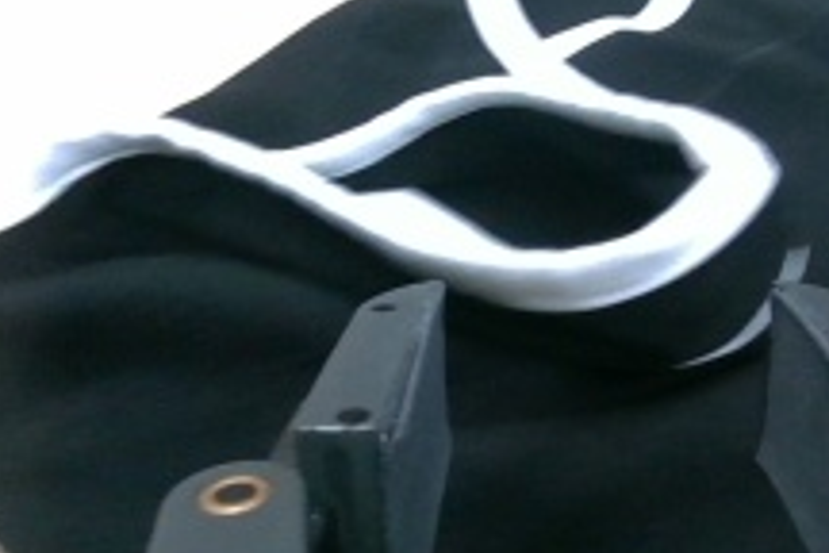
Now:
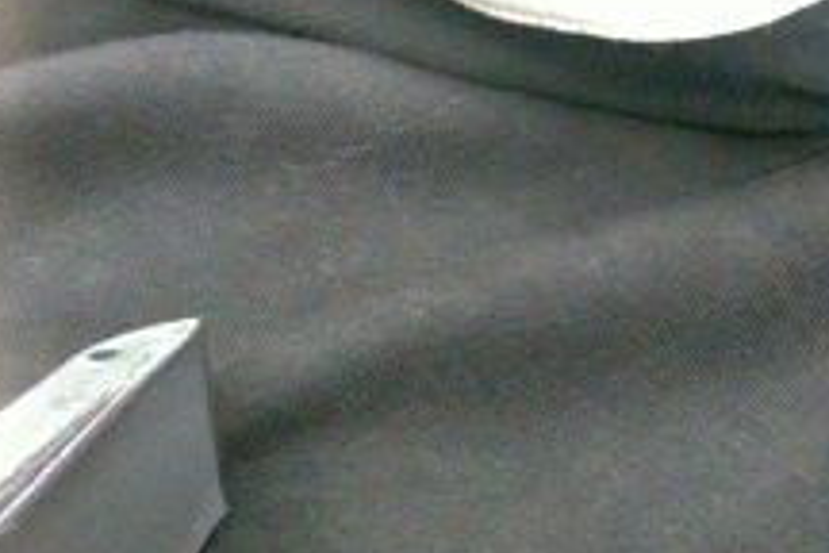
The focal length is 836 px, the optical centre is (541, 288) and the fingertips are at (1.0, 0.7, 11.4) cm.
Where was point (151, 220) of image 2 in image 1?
[135, 400]
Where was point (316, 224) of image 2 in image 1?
[265, 410]
